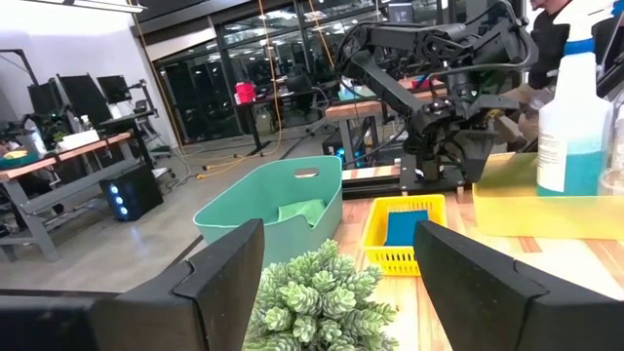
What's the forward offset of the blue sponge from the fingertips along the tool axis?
37.0 cm.

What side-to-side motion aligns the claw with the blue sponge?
Right: 13.4 cm.

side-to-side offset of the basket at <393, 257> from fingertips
Right: 9.5 cm.

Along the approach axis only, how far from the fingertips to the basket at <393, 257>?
26.4 cm.

